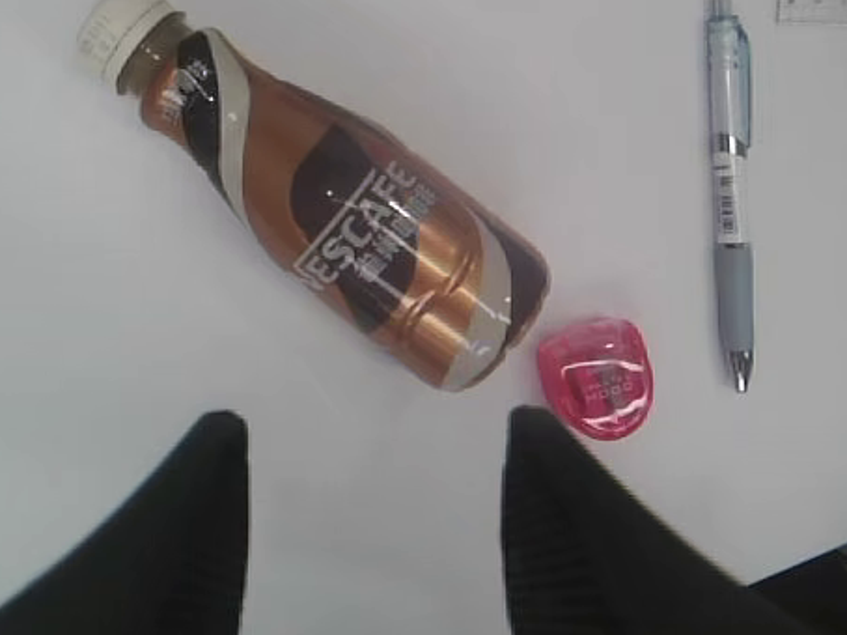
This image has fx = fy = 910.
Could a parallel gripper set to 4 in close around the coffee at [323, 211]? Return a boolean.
True
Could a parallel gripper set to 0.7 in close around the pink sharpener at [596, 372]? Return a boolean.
False
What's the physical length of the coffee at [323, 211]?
6 in.
